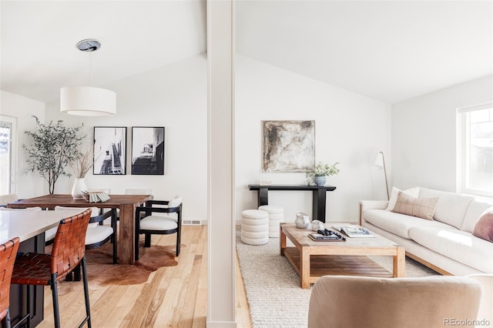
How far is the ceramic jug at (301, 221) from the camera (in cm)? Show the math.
Edges: (302, 212), (302, 228)
Real size ≈ 19.1 cm
Size in pixels = 228 − 212 = 16 px
Focal length ≈ 280 px
Depth = focal length × real size / size in pixels = 280 × 19.1 / 16 = 334.2 cm
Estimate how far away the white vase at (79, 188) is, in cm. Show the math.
Edges: (79, 178), (79, 199)
Real size ≈ 26.3 cm
Size in pixels = 199 − 178 = 21 px
Depth = focal length × real size / size in pixels = 280 × 26.3 / 21 = 350.7 cm
